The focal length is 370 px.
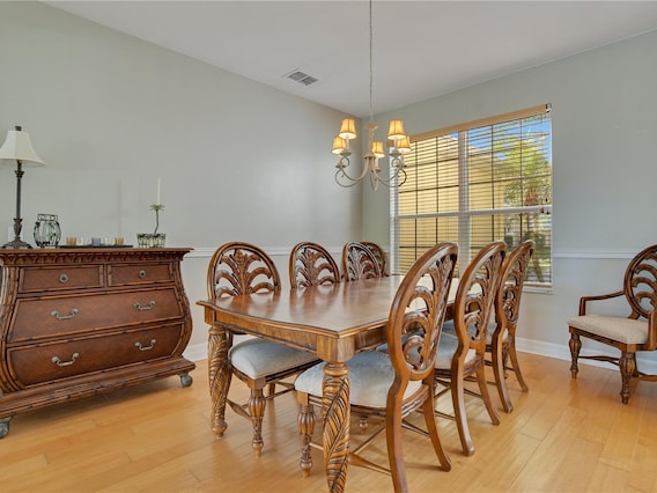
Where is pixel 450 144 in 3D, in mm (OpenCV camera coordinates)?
(1321, -1106, 3999)

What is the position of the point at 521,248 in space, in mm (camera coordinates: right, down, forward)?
(1145, 11, 2194)

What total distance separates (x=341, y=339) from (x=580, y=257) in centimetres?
278

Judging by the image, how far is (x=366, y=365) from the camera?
164 centimetres

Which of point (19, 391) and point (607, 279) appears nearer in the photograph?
point (19, 391)

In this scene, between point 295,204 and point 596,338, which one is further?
point 295,204

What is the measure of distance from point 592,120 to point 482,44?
1.11 meters

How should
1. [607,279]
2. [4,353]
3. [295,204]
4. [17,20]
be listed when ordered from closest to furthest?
[4,353] < [17,20] < [607,279] < [295,204]

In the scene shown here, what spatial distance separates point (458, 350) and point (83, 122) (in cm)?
291

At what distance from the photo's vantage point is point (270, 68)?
3.43 metres

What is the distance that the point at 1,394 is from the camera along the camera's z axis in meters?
2.06

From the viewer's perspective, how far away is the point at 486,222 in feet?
12.2

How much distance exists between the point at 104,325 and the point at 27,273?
507mm

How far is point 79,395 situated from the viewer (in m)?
2.20

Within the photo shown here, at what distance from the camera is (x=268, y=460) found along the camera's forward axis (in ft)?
5.79

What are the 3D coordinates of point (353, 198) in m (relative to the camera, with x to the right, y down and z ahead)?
(0.32, -0.61, 4.70)

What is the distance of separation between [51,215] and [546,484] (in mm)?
3070

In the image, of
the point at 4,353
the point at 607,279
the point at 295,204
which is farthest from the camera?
the point at 295,204

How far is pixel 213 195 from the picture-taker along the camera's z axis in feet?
11.1

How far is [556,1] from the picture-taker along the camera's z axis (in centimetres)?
245

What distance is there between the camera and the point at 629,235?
288cm

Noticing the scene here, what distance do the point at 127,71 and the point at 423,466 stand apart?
131 inches

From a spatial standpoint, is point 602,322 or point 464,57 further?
point 464,57
